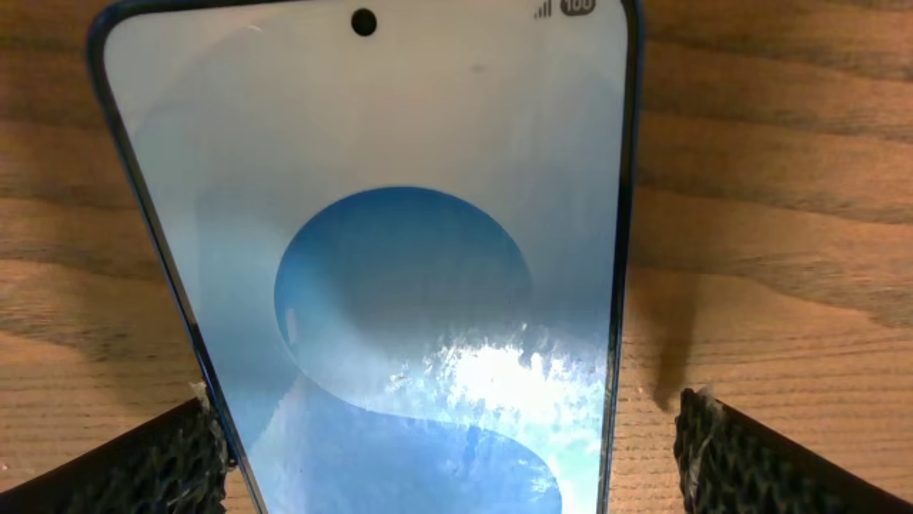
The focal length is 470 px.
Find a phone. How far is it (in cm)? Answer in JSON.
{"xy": [375, 144], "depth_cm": 7.4}
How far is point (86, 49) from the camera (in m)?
0.067
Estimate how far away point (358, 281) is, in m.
0.083
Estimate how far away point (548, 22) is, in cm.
6.9
